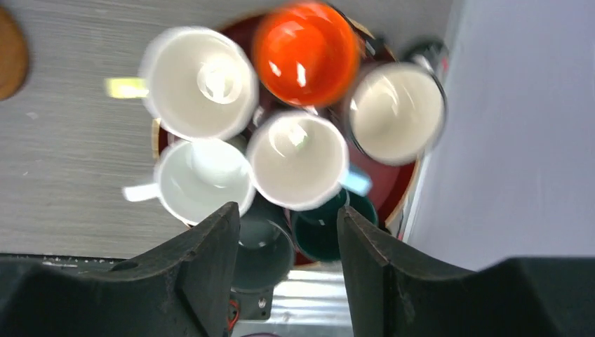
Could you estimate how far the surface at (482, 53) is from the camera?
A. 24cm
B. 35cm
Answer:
B.
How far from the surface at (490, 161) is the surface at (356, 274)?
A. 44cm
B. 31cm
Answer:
B.
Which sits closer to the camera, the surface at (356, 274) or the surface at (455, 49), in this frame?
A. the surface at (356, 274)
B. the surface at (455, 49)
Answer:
A.
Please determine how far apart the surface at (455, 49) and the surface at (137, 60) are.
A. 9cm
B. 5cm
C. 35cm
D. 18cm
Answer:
C.
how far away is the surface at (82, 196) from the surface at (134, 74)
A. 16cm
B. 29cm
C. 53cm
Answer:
A.
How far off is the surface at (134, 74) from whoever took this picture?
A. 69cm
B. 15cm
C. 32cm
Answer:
C.
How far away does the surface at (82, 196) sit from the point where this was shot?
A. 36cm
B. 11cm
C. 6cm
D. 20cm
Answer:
A.
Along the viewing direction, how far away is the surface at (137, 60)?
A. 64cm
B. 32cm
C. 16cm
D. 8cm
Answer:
B.
